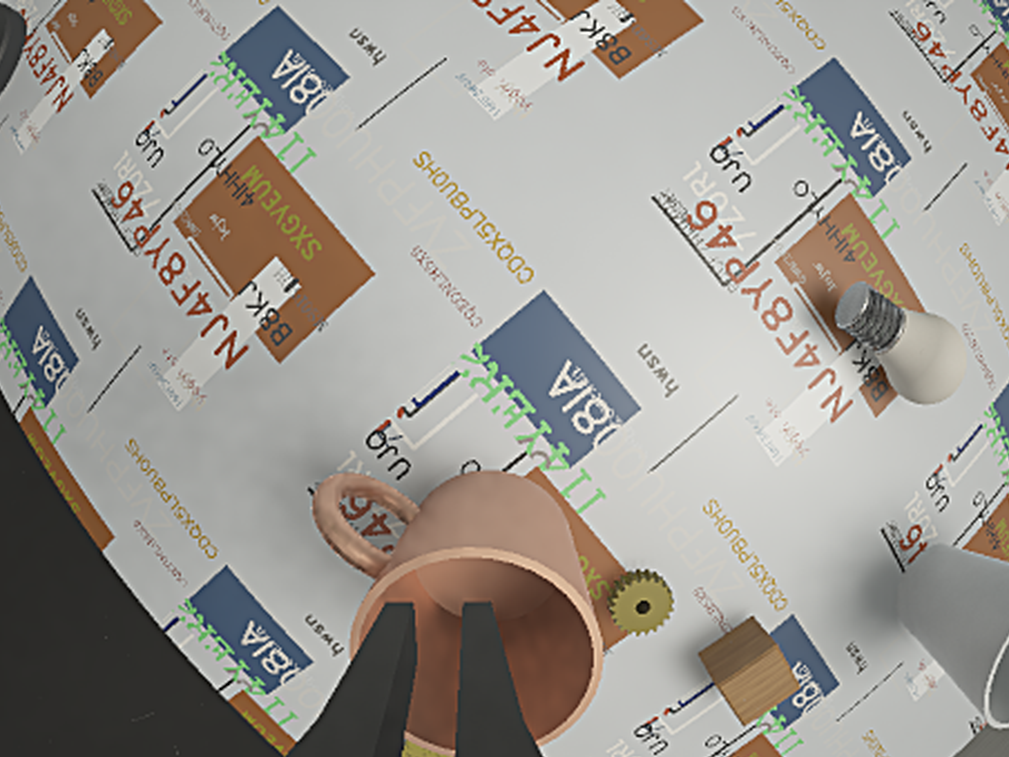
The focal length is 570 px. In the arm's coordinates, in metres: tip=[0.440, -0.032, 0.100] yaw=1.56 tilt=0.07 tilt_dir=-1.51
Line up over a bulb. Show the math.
Bulb: at (905, 345)
Spot straight below the gripper: (459, 554)
Gap right in the picture: about 0.198 m
Gap up in the picture: about 0.061 m
Picture right, in the arm's axes = (cos(yaw), sin(yaw)) = (cos(1.56), sin(1.56)) = (0.011, 1.000)
Picture up, in the arm's axes = (-sin(yaw), cos(yaw)) = (-1.000, 0.011)
Move = gap right * picture right + gap up * picture up = 0.198 * (0.011, 1.000) + 0.061 * (-1.000, 0.011) = (-0.059, 0.199) m
New position = tip + move = (0.440, -0.032) + (-0.059, 0.199) = (0.381, 0.167) m
Distance to move = sqrt((-0.059)^2 + 0.199^2) = 0.208 m
Lined up to begin with (within 0.02 m)? 0.208 >= 0.02, so no
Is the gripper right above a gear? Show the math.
Gear: at (644, 610)
Spot straight below the gripper: (459, 554)
Gap right in the picture: about 0.079 m
Gap up in the picture: about -0.068 m
Picture right, in the arm's axes = (cos(yaw), sin(yaw)) = (cos(1.56), sin(1.56)) = (0.011, 1.000)
Picture up, in the arm's axes = (-sin(yaw), cos(yaw)) = (-1.000, 0.011)
Move = gap right * picture right + gap up * picture up = 0.079 * (0.011, 1.000) + (-0.068) * (-1.000, 0.011) = (0.069, 0.078) m
New position = tip + move = (0.440, -0.032) + (0.069, 0.078) = (0.509, 0.046) m
Distance to move = sqrt(0.069^2 + 0.078^2) = 0.104 m
Lined up (within 0.02 m)? 0.104 >= 0.02, so no
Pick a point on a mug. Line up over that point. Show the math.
Mug: at (438, 592)
Spot straight below the gripper: (459, 554)
Gap right in the picture: about -0.021 m
Gap up in the picture: about -0.058 m
Picture right, in the arm's axes = (cos(yaw), sin(yaw)) = (cos(1.56), sin(1.56)) = (0.011, 1.000)
Picture up, in the arm's axes = (-sin(yaw), cos(yaw)) = (-1.000, 0.011)
Move = gap right * picture right + gap up * picture up = -0.021 * (0.011, 1.000) + (-0.058) * (-1.000, 0.011) = (0.058, -0.022) m
New position = tip + move = (0.440, -0.032) + (0.058, -0.022) = (0.498, -0.054) m
Distance to move = sqrt(0.058^2 + (-0.022)^2) = 0.062 m
Lined up to begin with (within 0.02 m)? 0.062 >= 0.02, so no
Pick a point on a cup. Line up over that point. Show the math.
Cup: at (981, 621)
Spot straight below the gripper: (459, 554)
Gap right in the picture: about 0.236 m
Gap up in the picture: about -0.063 m
Picture right, in the arm's axes = (cos(yaw), sin(yaw)) = (cos(1.56), sin(1.56)) = (0.011, 1.000)
Picture up, in the arm's axes = (-sin(yaw), cos(yaw)) = (-1.000, 0.011)
Move = gap right * picture right + gap up * picture up = 0.236 * (0.011, 1.000) + (-0.063) * (-1.000, 0.011) = (0.066, 0.235) m
New position = tip + move = (0.440, -0.032) + (0.066, 0.235) = (0.506, 0.203) m
Distance to move = sqrt(0.066^2 + 0.235^2) = 0.244 m
Lined up to begin with (within 0.02 m)? 0.244 >= 0.02, so no
